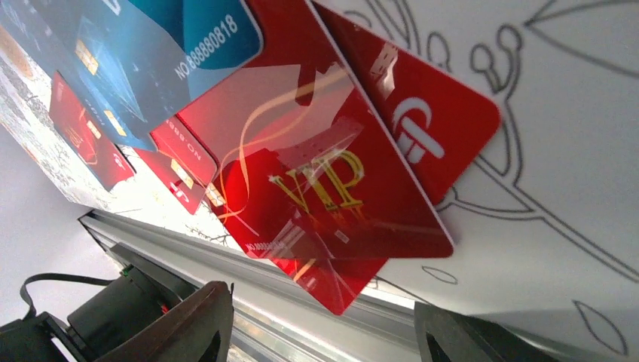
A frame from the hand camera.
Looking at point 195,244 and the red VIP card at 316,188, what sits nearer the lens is the red VIP card at 316,188.
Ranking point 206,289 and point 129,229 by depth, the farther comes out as point 129,229.
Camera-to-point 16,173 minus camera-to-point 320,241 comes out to 37.3 cm.
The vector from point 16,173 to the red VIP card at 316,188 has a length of 57.9 cm.
